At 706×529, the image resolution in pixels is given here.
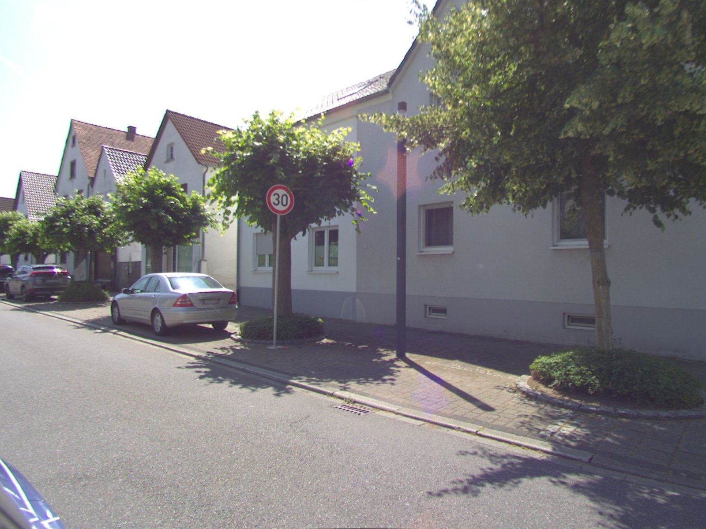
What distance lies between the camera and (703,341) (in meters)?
7.37

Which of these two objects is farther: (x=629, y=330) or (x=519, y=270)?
(x=519, y=270)

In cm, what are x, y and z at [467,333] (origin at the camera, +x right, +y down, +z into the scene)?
(273, 159, 1040)

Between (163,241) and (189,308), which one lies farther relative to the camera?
(163,241)

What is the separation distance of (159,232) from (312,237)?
195 inches

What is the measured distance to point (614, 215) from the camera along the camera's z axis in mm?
8301

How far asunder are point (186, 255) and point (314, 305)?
914 cm

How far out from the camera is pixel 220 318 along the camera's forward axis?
404 inches

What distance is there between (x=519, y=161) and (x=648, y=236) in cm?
464

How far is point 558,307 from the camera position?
9004mm

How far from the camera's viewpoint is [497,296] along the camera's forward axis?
9.91 meters

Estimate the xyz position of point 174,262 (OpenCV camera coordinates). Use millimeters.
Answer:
(-8484, -112, 21208)

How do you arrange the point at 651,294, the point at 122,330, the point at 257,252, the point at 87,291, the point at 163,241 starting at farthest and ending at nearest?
the point at 87,291 > the point at 257,252 > the point at 163,241 > the point at 122,330 > the point at 651,294

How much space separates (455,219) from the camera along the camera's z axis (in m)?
11.4

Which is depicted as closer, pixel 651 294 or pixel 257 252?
pixel 651 294

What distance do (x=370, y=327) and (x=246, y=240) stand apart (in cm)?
773

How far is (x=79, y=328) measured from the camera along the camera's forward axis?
11.6 metres

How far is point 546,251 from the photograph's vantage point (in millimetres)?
9173

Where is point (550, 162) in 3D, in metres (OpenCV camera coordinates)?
(2.07, -1.05, 4.57)

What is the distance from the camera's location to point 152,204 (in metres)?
14.1

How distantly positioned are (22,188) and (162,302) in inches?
1765

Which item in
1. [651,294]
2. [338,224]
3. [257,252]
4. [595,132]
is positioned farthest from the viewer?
[257,252]

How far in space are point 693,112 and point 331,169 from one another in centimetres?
654
